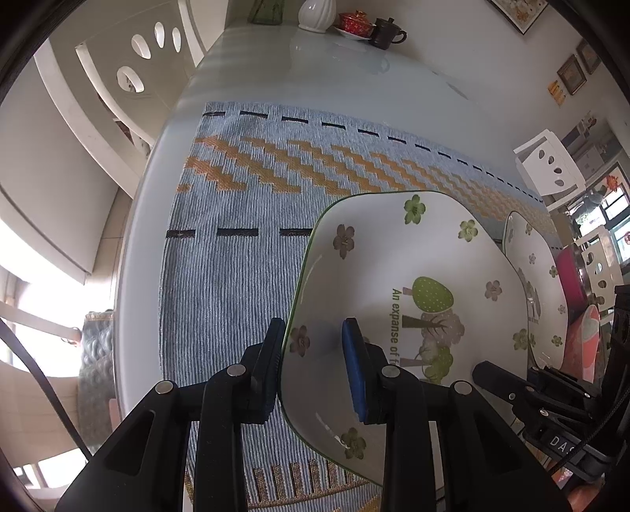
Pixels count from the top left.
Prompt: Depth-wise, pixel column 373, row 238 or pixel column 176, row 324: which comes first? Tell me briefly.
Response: Closer: pixel column 176, row 324

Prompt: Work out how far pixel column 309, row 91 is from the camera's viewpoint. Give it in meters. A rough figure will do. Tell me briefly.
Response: Depth: 0.24 m.

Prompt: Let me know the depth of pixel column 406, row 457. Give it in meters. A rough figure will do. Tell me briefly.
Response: 0.04 m from the camera.

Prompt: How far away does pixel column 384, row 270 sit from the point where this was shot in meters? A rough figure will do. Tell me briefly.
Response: Its depth is about 0.15 m.

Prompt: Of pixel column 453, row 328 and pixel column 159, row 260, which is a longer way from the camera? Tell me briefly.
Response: Pixel column 453, row 328 lies farther out.

